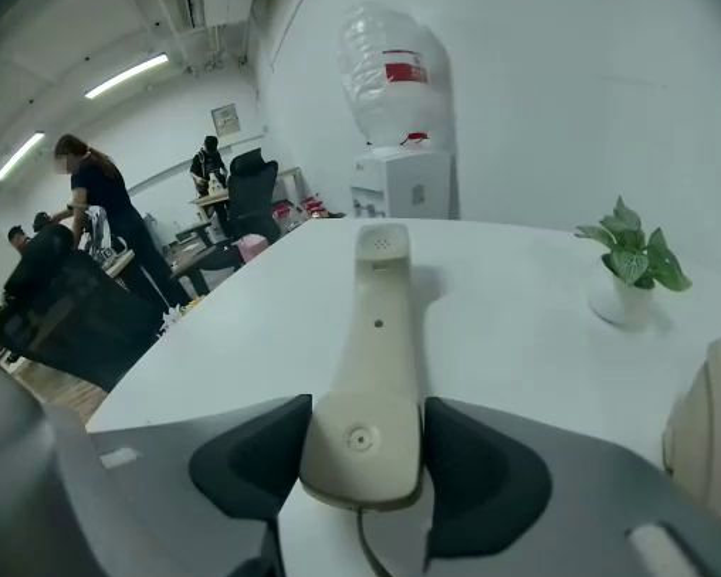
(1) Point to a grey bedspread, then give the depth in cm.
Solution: Not found.
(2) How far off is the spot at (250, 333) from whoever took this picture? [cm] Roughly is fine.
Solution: 18 cm.
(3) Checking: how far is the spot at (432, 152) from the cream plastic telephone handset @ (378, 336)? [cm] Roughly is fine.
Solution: 71 cm.
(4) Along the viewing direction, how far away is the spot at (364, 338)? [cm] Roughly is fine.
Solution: 11 cm.
